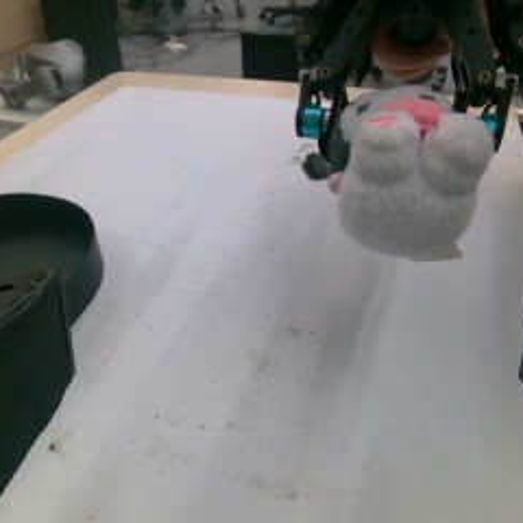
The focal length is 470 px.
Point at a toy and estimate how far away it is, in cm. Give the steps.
Location: (410, 181)
Opposite edges: (349, 153), (476, 192)
Span in pixels = √((476 - 349)² + (192 - 153)²) = 133 px
Actual span ≈ 4.3 cm
Distance from the camera = focal length × actual span / span in pixels = 470 × 4.3 / 133 = 15.2 cm
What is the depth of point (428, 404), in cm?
24.7
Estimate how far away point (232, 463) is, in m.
0.226
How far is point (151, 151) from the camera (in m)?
0.491
